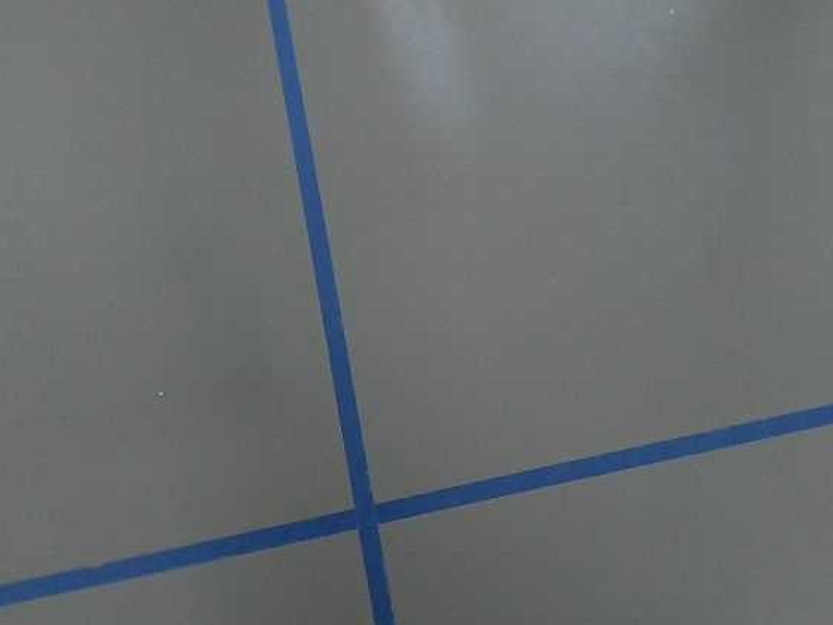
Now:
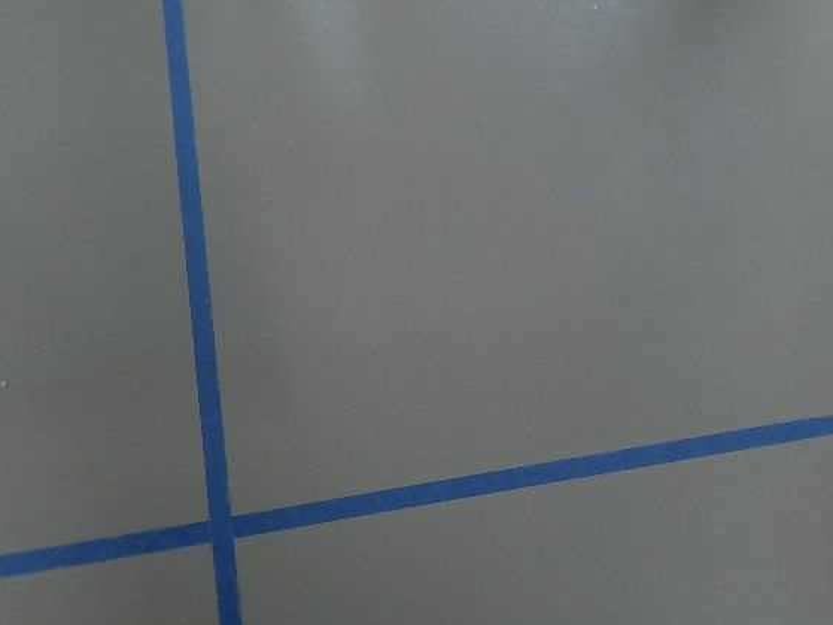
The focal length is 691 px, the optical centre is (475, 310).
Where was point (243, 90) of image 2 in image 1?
[354, 112]
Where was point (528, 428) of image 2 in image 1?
[640, 411]
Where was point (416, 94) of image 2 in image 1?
[512, 105]
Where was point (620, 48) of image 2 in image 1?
[699, 49]
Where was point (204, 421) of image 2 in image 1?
[343, 418]
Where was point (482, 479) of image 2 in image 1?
[601, 460]
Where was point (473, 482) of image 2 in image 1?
[592, 463]
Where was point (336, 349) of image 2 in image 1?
[457, 346]
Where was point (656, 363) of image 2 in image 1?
[756, 343]
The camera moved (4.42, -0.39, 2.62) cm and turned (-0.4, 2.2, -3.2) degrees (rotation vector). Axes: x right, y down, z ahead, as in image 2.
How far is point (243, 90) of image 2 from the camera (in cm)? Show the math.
Match in image 1: (354, 112)
Lens distortion: small
With the camera's turn undone = (354, 112) rotated by (0.4, -2.2, 3.2) degrees = (338, 98)
Shift in x = 338 - 243 = 95 px
Pixels from centre = 338 - 475 = -137 px
Depth = (focal length * move right - pixels from centre * move ahead) / shift = (691 * 4.42 - (-137) * 2.62) / 95 = (3054.22 - (-358.94)) / 95 = 3413.16 / 95 = 35.9 cm
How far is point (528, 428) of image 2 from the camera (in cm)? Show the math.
Match in image 1: (640, 411)
Lens distortion: small
With the camera's turn undone = (640, 411) rotated by (0.4, -2.2, 3.2) degrees = (606, 414)
Shift in x = 606 - 528 = 78 px
Pixels from centre = 606 - 475 = 131 px
Depth = (focal length * move right - pixels from centre * move ahead) / shift = (691 * 4.42 - 131 * 2.62) / 78 = (3054.22 - 343.22) / 78 = 2711 / 78 = 34.8 cm
